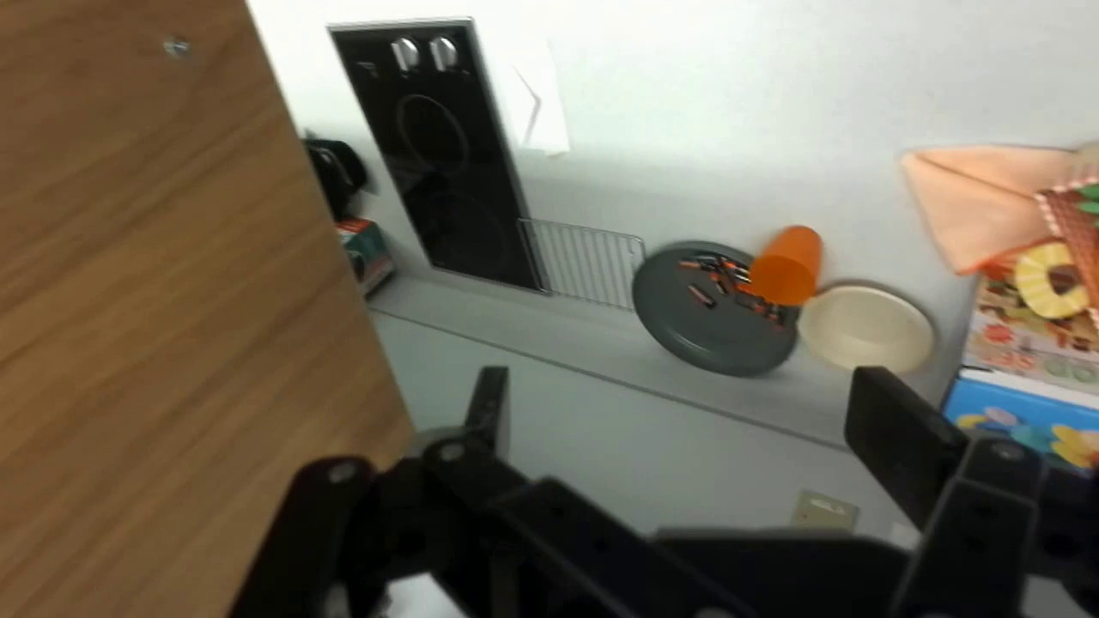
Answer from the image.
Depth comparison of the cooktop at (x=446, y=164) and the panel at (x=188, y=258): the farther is the cooktop.
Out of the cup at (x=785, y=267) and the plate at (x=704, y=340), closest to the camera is the cup.
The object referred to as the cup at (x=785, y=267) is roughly 0.102 metres long.
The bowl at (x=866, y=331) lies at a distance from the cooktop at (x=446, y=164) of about 0.700 metres.
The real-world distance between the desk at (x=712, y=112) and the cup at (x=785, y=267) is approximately 0.202 metres.
